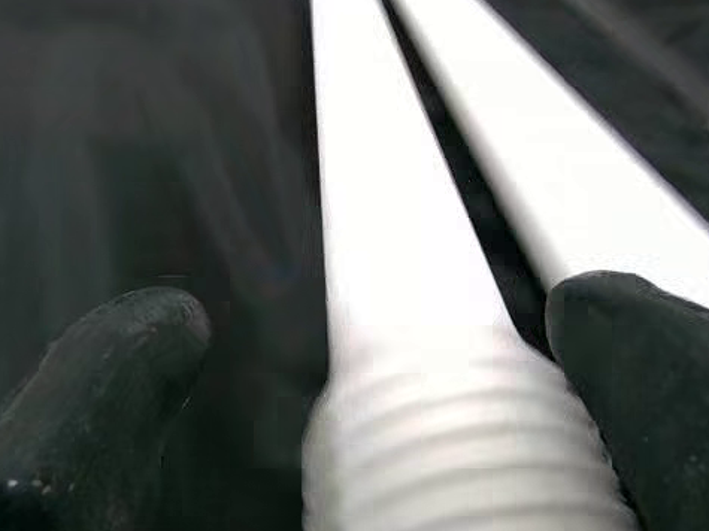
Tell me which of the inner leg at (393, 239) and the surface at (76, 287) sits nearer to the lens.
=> inner leg at (393, 239)
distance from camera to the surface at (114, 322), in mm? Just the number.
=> 76
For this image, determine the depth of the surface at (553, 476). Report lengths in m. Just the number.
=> 0.080
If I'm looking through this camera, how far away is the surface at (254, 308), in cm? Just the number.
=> 15.8
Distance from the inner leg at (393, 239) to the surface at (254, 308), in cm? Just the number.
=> 4.9
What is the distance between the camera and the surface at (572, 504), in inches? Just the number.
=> 3.0
